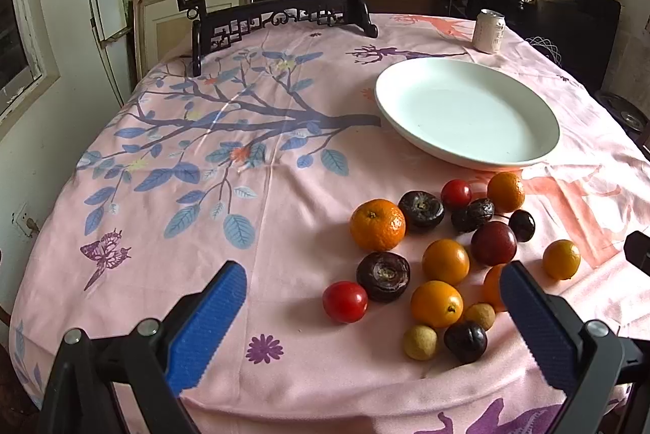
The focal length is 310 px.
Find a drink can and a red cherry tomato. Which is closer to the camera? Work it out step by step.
Drink can: pixel (490, 24), depth: about 56.8 cm
Red cherry tomato: pixel (344, 299), depth: about 19.9 cm
Depths: 19.9 < 56.8
Closer to the camera: red cherry tomato
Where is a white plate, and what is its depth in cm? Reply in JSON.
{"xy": [468, 113], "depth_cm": 41.0}
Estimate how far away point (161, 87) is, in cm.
44.8
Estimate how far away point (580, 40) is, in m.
1.193
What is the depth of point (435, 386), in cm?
14.9
